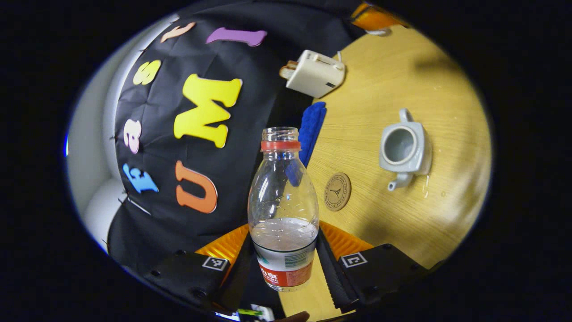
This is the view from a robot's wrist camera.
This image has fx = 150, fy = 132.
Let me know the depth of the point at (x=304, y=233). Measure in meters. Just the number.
0.093
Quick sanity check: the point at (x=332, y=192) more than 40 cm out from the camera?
nope
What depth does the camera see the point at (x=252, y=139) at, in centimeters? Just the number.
57.1
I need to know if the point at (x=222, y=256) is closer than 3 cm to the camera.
nope
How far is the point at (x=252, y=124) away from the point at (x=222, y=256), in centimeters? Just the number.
55.3
